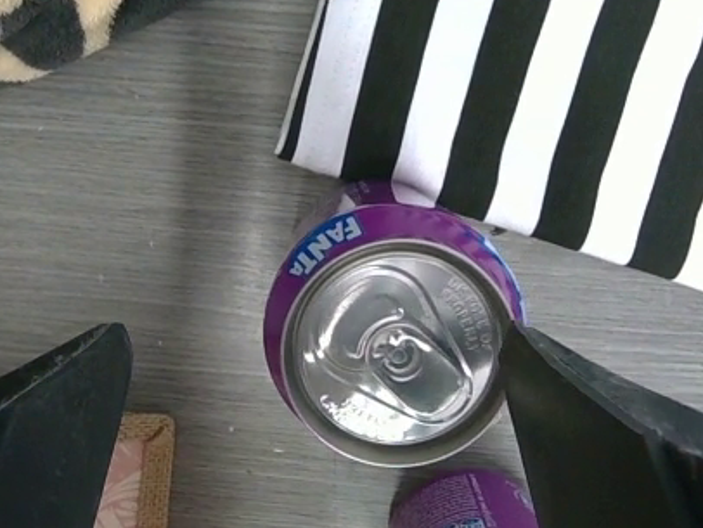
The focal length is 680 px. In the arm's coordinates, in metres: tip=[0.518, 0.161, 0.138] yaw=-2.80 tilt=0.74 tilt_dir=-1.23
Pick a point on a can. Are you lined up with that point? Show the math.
Can: pixel (392, 303)
Going straight down, the gripper lands at: (313, 334)
Offset right in the image: about 0.017 m
Offset up in the image: about 0.007 m
Image right, in the arm's axes = (cos(yaw), sin(yaw)) = (cos(-2.80), sin(-2.80)) = (-0.942, -0.335)
Image up, in the arm's axes = (-sin(yaw), cos(yaw)) = (0.335, -0.942)
Move = offset right * image right + offset up * image up = 0.017 * (-0.942, -0.335) + 0.007 * (0.335, -0.942) = (-0.014, -0.012) m
Goal = tip + move = (0.518, 0.161) + (-0.014, -0.012) = (0.504, 0.149) m
Length of the move = sqrt((-0.014)^2 + (-0.012)^2) = 0.018 m
Lined up (within 0.02 m)? 0.018 < 0.02, so yes
